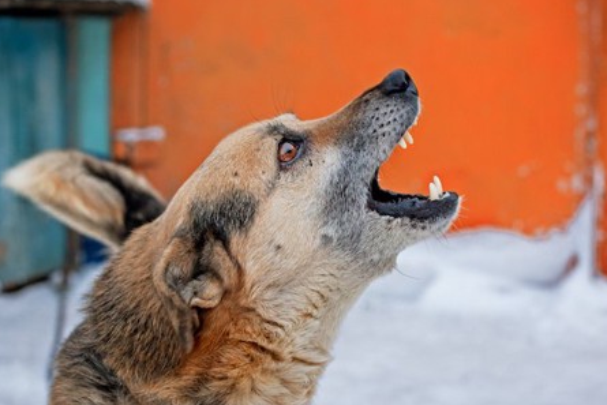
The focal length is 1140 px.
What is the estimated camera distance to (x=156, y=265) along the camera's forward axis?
8.74 ft

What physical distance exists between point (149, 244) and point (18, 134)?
4708mm

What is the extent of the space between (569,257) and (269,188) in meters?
4.46

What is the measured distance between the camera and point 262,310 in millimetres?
2738

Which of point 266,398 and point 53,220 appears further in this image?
point 53,220

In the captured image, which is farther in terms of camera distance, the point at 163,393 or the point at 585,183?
the point at 585,183

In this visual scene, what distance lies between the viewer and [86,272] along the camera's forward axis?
774 centimetres

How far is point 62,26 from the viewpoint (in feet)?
25.2

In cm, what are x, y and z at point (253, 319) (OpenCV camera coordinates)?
(-12, 28, 273)

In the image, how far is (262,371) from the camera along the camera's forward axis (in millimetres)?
2743

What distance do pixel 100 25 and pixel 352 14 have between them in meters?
1.79

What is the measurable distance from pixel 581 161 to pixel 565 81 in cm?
50

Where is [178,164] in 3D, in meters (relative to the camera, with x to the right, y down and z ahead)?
(-0.84, -0.26, 7.67)

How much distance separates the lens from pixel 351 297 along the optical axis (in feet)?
9.51

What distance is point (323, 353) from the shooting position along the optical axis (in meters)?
2.83

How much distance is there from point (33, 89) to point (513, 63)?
10.2ft

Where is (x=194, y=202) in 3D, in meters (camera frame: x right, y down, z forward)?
(-0.27, 0.00, 2.78)

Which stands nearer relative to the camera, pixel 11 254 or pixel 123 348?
pixel 123 348

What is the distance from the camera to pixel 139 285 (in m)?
2.81

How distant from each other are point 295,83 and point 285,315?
4661mm

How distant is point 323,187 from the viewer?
2886 mm
